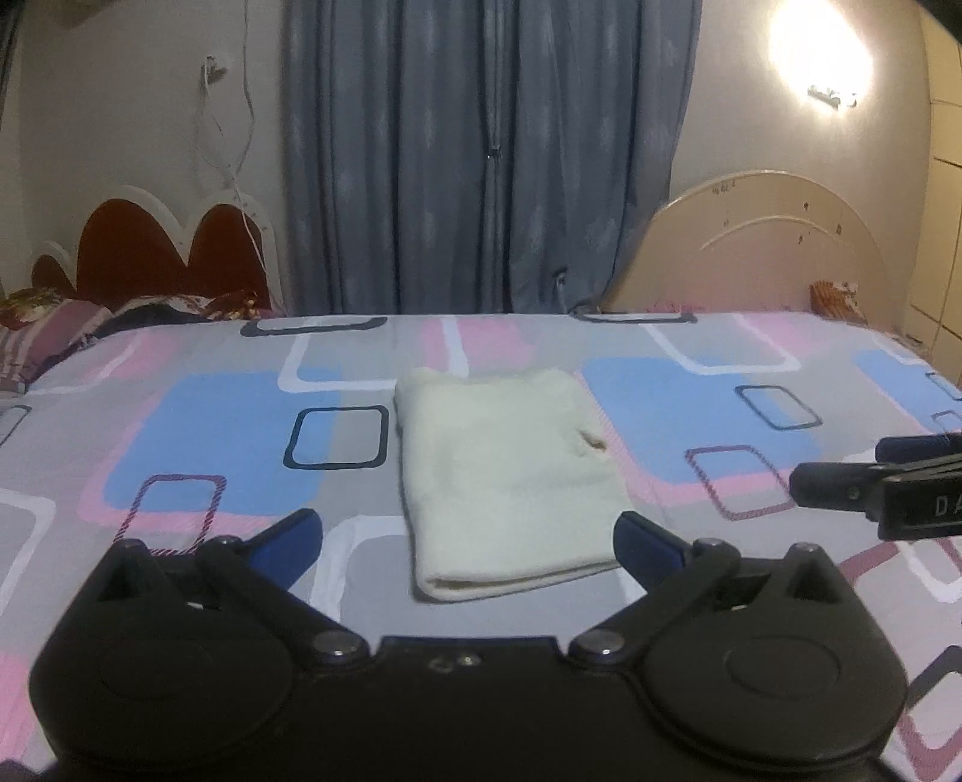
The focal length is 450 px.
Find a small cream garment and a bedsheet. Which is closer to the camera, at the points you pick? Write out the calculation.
Small cream garment: pixel (516, 498), depth ≈ 34.5 cm
Bedsheet: pixel (165, 435), depth ≈ 42.9 cm
Depths: 34.5 < 42.9
Answer: small cream garment
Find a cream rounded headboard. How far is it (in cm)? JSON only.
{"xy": [746, 242], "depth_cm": 145.1}
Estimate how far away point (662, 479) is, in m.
0.39
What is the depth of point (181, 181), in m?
1.23
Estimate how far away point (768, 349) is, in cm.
63.3
